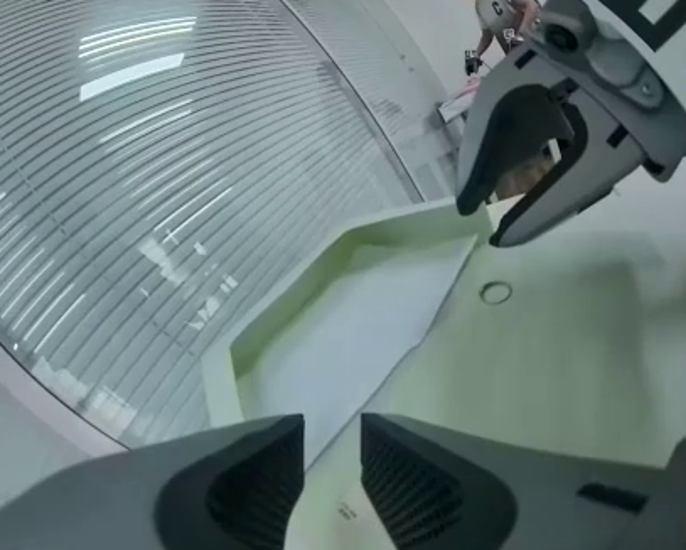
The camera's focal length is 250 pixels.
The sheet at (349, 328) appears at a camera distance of 254 mm.
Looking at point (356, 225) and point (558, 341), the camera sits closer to point (558, 341).
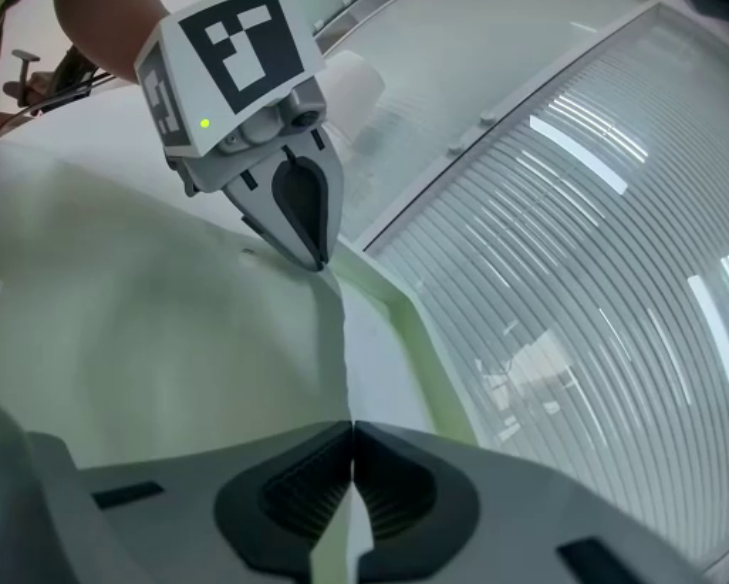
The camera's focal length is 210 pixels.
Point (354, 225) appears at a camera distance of 452 mm.
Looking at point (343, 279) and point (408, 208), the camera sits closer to point (343, 279).
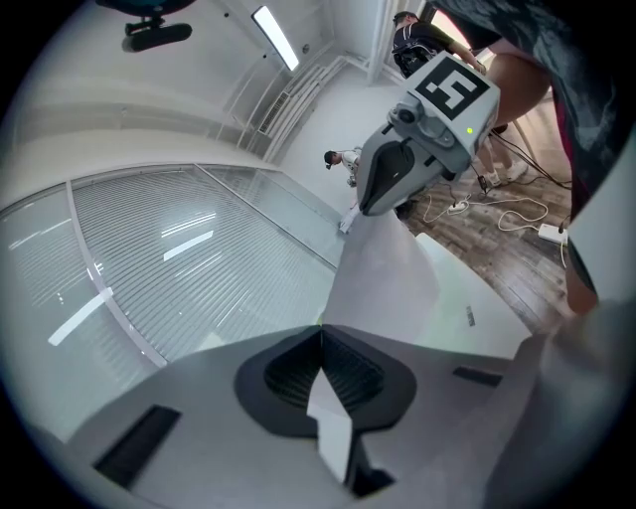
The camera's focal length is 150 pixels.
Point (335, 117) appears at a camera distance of 2224 mm.
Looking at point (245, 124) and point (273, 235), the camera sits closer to point (273, 235).
